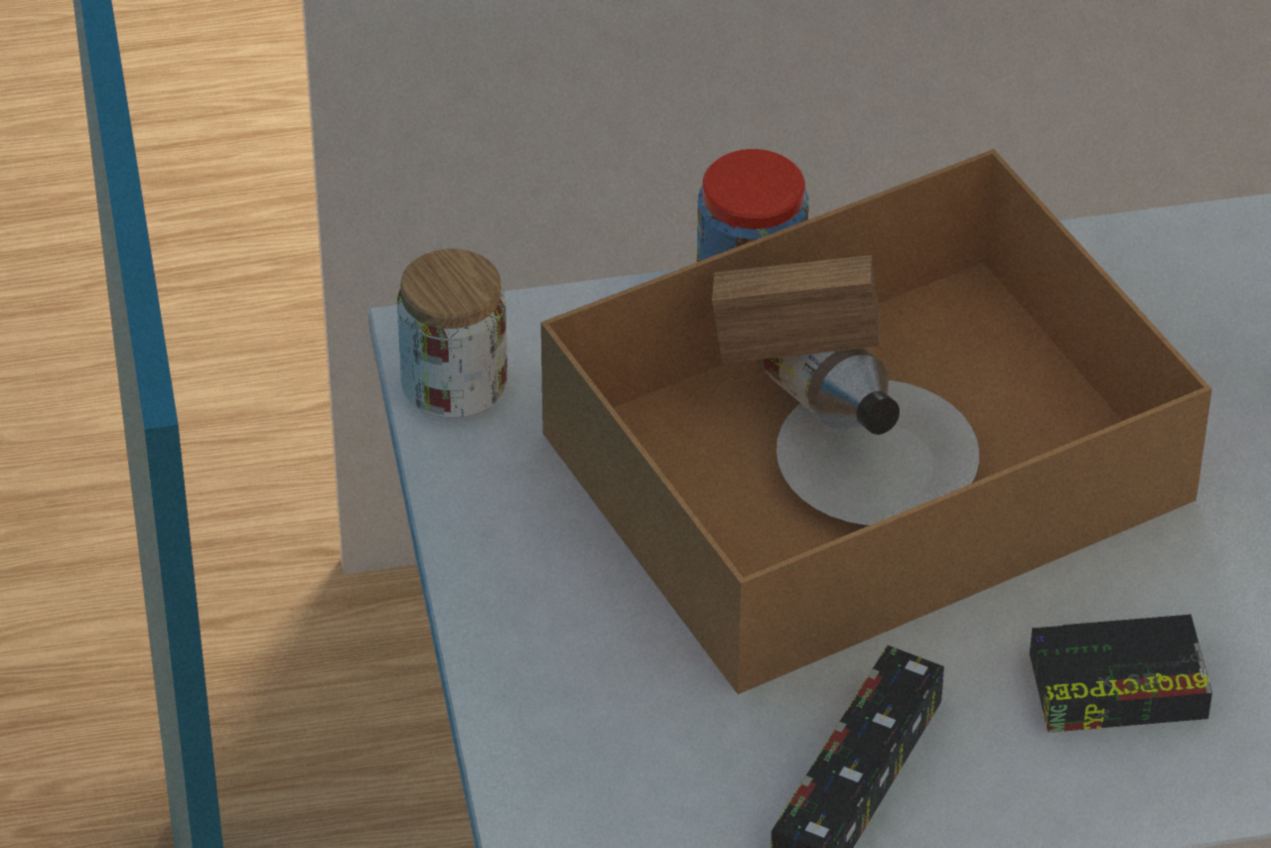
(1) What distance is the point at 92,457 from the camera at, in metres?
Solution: 4.10 m
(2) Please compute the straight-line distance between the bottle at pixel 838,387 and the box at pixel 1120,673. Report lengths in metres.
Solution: 0.31 m
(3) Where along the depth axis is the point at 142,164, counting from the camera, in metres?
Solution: 4.39 m
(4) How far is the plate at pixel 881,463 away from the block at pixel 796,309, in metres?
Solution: 0.14 m
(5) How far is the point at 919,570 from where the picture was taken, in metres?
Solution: 3.11 m
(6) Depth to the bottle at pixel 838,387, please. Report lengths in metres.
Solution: 3.19 m
